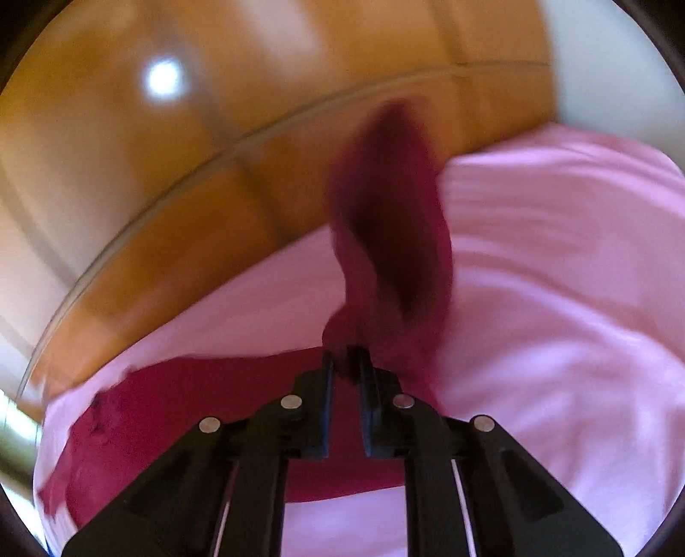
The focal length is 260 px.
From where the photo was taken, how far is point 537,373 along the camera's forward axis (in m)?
0.132

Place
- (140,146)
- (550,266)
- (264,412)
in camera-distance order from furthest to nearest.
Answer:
(140,146) → (550,266) → (264,412)

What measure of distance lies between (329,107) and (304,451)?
38.2 centimetres

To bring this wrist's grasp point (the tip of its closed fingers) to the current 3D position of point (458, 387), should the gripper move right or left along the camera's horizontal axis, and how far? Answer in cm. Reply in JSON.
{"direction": "right", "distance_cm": 8.0}

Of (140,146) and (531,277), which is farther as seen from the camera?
(140,146)

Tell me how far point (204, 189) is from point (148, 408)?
1.007 ft

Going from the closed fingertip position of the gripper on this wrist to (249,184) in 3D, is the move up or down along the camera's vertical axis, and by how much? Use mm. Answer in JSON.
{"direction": "up", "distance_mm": 180}

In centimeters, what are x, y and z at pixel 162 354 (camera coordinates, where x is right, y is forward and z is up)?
(-25.8, 31.0, -10.1)

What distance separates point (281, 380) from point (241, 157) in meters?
0.289

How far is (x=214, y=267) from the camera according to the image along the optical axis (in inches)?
15.95

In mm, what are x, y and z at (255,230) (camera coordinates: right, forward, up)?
(-131, 393, 85)

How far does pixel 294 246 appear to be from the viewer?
361mm

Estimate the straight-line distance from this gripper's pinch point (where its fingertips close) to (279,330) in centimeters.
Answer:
14.4

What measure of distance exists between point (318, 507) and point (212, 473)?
13.1 centimetres

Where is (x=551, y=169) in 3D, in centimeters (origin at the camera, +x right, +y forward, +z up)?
(29.1, 24.7, 15.8)

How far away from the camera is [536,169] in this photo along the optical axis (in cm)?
26.4

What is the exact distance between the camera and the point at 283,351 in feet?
0.780

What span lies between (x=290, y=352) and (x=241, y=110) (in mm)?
306

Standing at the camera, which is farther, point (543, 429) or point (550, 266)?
point (550, 266)

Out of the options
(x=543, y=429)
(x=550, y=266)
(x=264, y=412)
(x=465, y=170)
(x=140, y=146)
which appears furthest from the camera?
(x=465, y=170)

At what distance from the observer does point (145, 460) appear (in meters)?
0.185

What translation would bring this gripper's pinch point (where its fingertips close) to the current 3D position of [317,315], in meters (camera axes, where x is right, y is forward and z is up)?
(-0.023, 0.125, 0.006)

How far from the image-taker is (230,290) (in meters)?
0.348

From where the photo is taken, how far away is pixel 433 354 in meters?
0.177

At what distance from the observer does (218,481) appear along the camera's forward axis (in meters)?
0.053

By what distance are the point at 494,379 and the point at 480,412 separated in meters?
0.025

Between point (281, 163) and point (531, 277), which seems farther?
point (281, 163)
